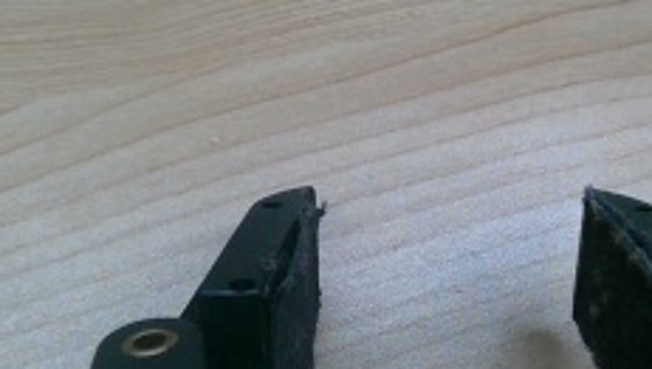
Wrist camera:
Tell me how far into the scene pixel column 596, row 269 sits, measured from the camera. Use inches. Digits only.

3.4

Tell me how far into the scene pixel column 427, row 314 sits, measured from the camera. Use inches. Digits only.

4.3

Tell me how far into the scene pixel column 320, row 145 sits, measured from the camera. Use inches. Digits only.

5.2

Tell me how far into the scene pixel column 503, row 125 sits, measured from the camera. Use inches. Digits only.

5.3

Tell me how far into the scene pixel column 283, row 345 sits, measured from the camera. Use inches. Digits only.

3.0

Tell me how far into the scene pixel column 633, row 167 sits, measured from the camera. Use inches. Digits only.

5.1

